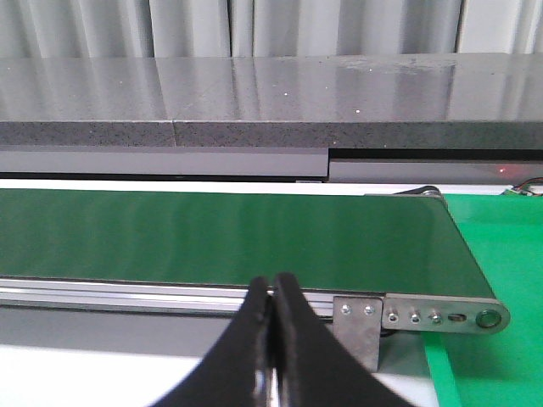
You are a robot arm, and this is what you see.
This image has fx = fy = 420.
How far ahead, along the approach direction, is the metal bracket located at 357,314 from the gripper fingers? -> 14.9 cm
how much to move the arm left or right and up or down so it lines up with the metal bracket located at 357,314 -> right: 5.8 cm, down: 11.2 cm
